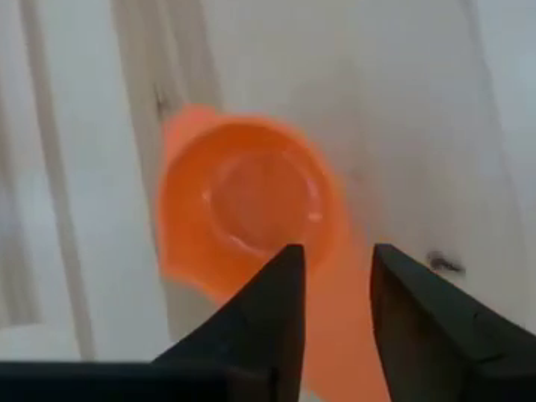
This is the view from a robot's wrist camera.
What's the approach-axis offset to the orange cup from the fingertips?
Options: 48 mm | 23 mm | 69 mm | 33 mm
69 mm

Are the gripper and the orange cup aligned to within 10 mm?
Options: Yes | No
No

